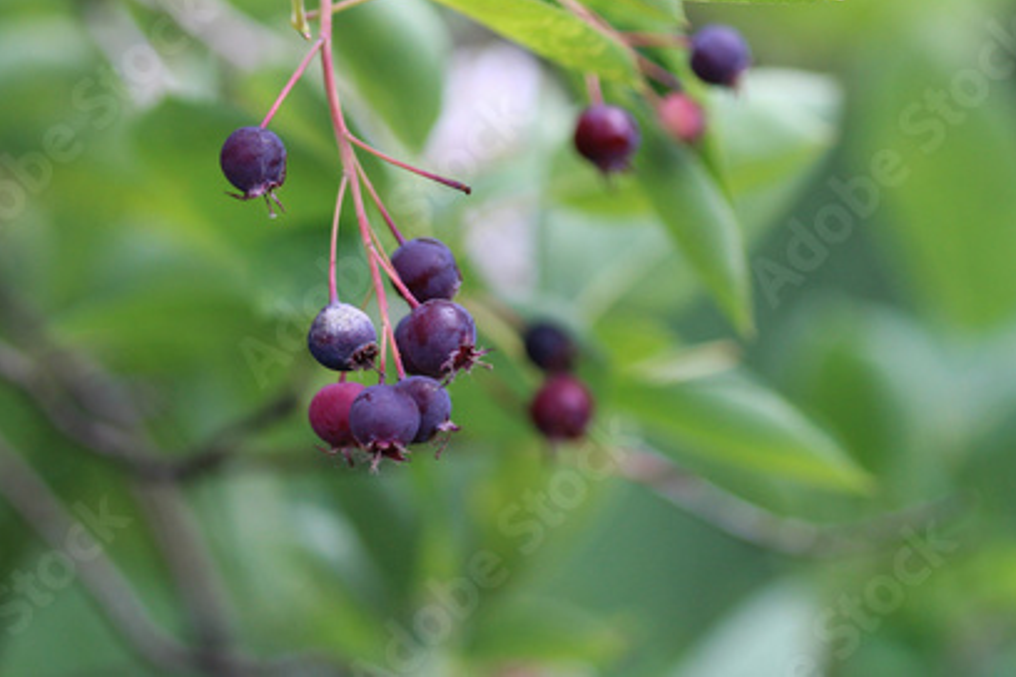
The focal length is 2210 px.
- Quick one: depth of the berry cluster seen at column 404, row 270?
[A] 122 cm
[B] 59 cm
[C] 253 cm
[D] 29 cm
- [D] 29 cm
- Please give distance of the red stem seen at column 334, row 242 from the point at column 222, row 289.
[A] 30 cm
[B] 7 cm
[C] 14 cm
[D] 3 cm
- [C] 14 cm
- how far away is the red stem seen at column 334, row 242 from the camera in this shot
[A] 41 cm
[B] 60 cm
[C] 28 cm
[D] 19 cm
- [C] 28 cm
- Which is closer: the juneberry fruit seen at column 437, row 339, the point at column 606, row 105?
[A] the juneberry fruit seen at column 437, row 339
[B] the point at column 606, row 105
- [A] the juneberry fruit seen at column 437, row 339
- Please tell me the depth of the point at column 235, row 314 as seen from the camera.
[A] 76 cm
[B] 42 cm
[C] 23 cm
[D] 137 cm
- [B] 42 cm
